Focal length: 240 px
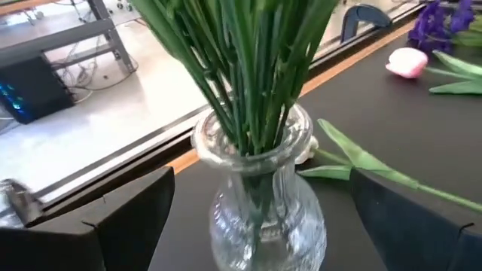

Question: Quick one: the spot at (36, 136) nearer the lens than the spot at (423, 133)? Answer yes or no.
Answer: No

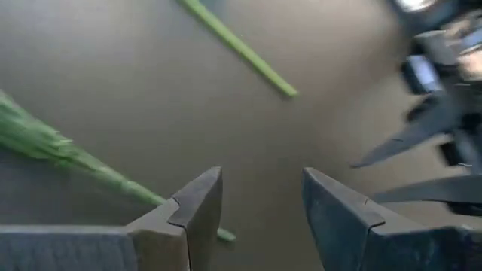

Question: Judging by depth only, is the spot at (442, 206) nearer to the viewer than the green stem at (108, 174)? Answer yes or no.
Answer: No

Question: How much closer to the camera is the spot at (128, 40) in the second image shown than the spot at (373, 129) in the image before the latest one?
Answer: 9.2 centimetres

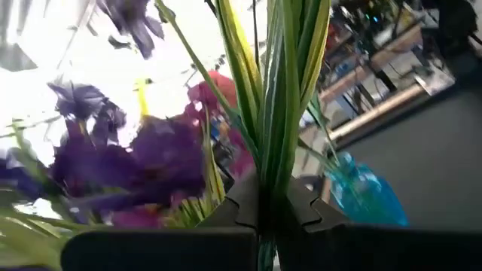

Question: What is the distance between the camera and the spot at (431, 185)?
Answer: Approx. 36.6 centimetres

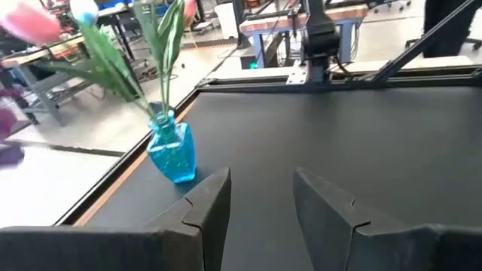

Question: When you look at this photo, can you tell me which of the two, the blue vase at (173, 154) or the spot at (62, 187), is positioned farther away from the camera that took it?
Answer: The spot at (62, 187)

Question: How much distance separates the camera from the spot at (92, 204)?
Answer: Approx. 45.6 centimetres

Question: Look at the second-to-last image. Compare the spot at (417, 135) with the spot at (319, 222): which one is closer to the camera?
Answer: The spot at (319, 222)

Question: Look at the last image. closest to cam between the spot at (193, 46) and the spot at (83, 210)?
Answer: The spot at (83, 210)

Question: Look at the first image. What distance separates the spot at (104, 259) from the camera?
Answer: Approx. 6.1 centimetres

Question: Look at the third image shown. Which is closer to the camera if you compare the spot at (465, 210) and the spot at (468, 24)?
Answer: The spot at (465, 210)

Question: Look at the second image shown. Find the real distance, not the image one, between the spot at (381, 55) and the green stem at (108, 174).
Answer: Approx. 39.8 centimetres

